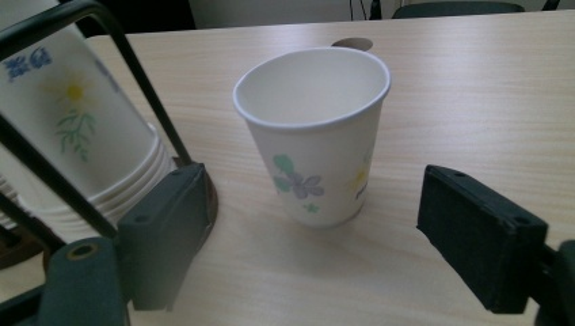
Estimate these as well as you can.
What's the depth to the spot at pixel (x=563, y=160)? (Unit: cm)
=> about 17.9 cm
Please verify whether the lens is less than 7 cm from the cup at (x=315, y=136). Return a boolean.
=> false
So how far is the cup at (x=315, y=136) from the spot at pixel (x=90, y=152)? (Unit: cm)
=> about 9.9 cm
